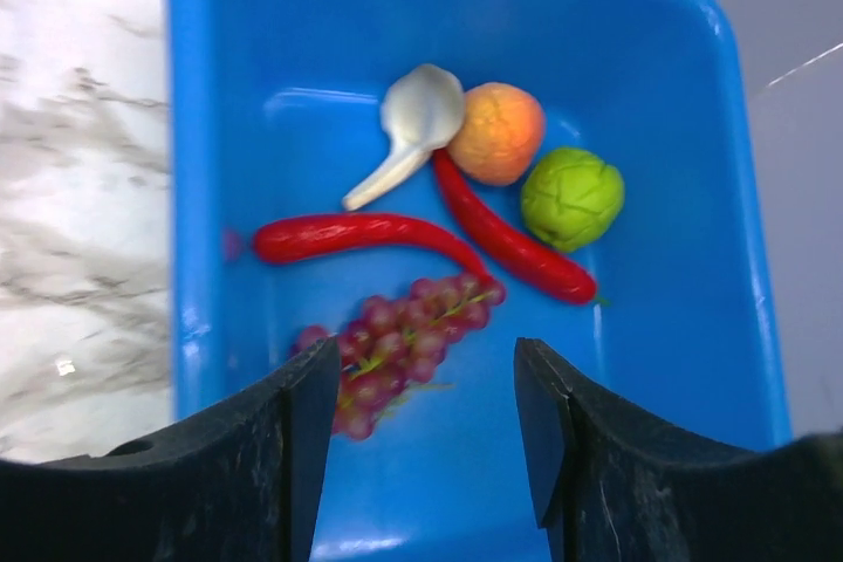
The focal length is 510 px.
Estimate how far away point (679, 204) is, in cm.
32.6
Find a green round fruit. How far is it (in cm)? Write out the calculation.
Position in the image: (573, 187)
Opposite edges: (542, 240), (598, 157)
Size in pixels = √((598 − 542)² + (240 − 157)²) = 100 px
True size ≈ 6.5 cm
Depth = focal length × true size / size in pixels = 510 × 6.5 / 100 = 33.1 cm
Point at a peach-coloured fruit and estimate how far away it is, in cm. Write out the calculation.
Position in the image: (493, 146)
Opposite edges: (481, 181), (514, 87)
Size in pixels = √((514 − 481)² + (181 − 87)²) = 100 px
True size ≈ 6.2 cm
Depth = focal length × true size / size in pixels = 510 × 6.2 / 100 = 31.6 cm
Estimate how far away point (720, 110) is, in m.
0.298
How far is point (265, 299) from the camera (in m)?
0.303
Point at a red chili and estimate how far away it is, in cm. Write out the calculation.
Position in the image: (521, 254)
Opposite edges: (435, 175), (585, 303)
Size in pixels = √((585 − 435)² + (303 − 175)²) = 197 px
True size ≈ 13.9 cm
Depth = focal length × true size / size in pixels = 510 × 13.9 / 197 = 36.0 cm
